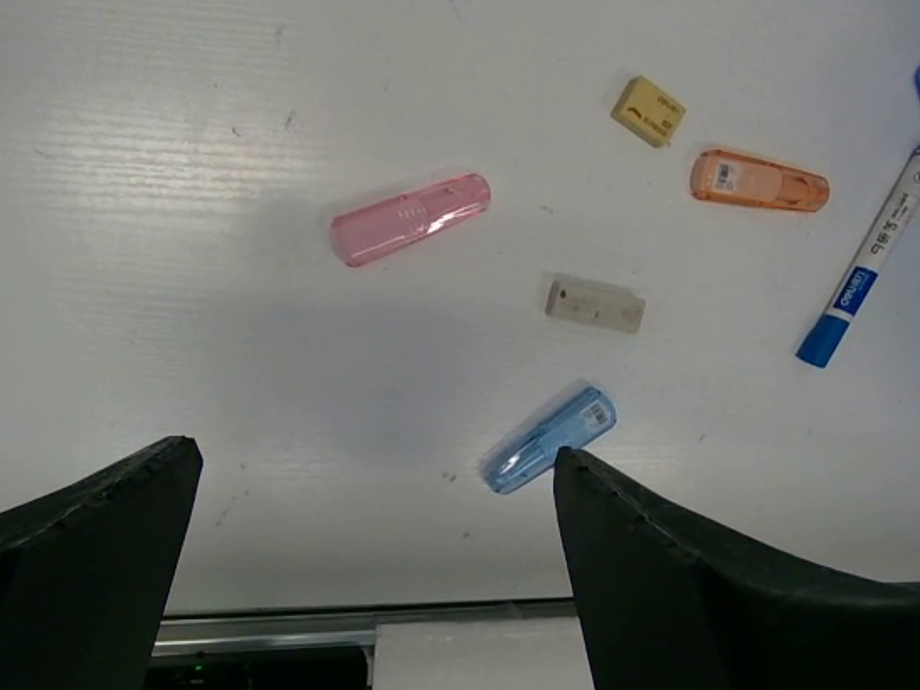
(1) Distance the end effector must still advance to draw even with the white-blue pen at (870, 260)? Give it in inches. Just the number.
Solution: 9.2
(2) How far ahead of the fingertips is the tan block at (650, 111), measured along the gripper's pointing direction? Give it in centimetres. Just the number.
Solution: 24.7
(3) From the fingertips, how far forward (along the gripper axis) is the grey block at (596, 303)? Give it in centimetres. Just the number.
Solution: 18.6
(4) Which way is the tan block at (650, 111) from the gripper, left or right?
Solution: right
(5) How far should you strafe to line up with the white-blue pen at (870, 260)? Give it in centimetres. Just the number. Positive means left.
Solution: -29.3
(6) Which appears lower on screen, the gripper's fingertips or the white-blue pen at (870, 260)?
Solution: the gripper's fingertips
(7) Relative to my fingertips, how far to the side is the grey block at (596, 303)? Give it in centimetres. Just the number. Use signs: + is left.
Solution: -11.4
